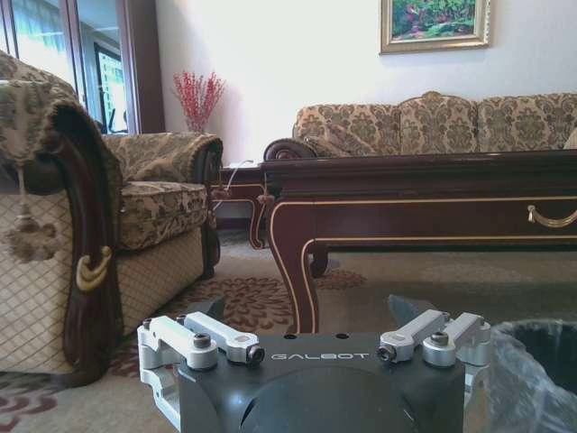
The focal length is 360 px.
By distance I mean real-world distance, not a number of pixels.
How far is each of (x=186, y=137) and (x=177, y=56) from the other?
1776 mm

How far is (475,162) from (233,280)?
1.121 m

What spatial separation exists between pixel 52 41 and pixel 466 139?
312.8cm

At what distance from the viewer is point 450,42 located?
2.651m

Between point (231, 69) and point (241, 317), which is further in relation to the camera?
point (231, 69)

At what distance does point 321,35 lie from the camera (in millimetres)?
2763

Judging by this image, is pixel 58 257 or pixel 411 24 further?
pixel 411 24

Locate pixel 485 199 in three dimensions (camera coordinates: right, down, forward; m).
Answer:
(0.454, -0.050, 0.821)

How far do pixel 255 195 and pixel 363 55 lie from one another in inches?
59.00

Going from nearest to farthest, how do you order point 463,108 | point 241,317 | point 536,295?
point 241,317
point 536,295
point 463,108

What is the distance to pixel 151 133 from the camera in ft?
9.121

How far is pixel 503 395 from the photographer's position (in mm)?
397

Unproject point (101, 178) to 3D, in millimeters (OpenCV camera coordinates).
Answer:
(-442, -102, 827)

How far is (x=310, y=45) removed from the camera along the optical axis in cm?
278.5

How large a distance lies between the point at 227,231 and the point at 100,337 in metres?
2.037

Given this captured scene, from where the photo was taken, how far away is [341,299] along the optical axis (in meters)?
1.335

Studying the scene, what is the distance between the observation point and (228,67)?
288.6 centimetres

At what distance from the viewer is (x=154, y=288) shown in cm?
112.4

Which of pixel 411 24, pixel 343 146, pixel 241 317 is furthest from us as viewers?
pixel 411 24

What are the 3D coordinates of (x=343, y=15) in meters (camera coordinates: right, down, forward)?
(0.415, -1.588, 2.722)

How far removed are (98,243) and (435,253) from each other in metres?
1.689

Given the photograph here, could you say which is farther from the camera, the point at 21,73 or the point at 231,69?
the point at 231,69

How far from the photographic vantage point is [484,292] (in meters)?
1.348
